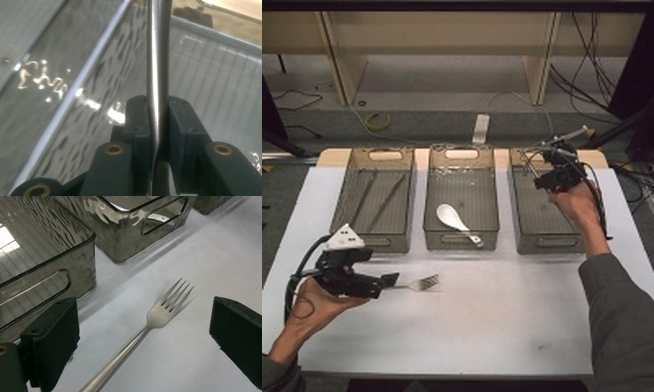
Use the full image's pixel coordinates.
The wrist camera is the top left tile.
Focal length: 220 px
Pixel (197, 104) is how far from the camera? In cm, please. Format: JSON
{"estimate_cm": 20.2}

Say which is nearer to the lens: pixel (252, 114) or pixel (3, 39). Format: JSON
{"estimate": "pixel (252, 114)"}

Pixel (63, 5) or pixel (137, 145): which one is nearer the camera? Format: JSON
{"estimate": "pixel (137, 145)"}

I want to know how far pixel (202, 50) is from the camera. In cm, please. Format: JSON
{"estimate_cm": 22.0}

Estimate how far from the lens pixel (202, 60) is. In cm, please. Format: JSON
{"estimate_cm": 21.7}

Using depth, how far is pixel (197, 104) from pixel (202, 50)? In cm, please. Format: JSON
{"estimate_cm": 5.6}

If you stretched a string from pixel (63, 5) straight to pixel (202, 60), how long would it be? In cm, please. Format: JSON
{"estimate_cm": 13.5}

